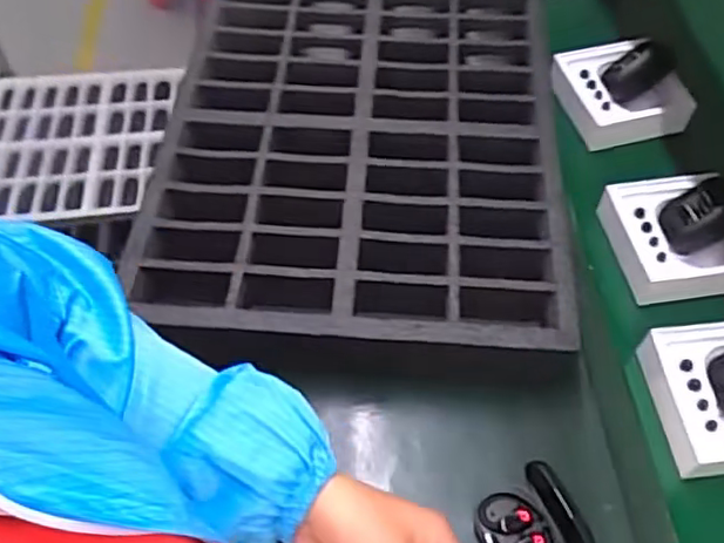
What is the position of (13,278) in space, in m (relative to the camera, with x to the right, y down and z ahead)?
(-0.147, 0.003, 0.302)

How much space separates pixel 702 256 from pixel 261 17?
607 mm

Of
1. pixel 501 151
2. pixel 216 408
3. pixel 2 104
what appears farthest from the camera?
pixel 2 104

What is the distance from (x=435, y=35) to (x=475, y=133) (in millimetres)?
177

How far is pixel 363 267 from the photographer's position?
2.255 ft

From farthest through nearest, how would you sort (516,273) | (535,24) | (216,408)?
(535,24) → (516,273) → (216,408)

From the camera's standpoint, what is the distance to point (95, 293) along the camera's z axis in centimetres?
43.3

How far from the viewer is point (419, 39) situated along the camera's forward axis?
896 millimetres

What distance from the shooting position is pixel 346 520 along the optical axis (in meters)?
0.398

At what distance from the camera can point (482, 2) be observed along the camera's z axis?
916mm

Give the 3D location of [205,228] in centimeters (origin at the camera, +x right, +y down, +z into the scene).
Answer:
(-15.9, -4.5, 72.2)

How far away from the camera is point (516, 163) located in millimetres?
765

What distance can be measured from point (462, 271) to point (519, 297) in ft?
0.194

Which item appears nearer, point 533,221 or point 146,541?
point 146,541

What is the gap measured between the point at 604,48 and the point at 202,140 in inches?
21.50

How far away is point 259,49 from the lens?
0.883m

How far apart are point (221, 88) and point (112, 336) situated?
1.632 feet

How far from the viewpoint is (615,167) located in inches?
35.44

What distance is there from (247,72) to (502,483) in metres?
0.555

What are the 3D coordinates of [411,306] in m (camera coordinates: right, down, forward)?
(0.049, 0.034, 0.692)

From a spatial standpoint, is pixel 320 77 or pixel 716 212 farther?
pixel 320 77

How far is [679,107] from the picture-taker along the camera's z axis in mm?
860

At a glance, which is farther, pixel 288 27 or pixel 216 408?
pixel 288 27
